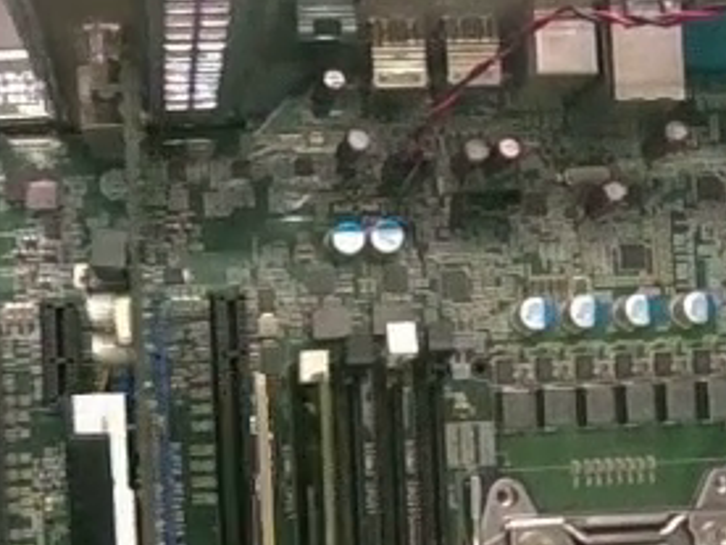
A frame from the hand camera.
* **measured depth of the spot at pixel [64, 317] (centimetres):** 24.6
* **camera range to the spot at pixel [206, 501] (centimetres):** 24.9
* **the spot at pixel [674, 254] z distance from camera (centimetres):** 28.0
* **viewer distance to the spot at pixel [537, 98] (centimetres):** 26.8
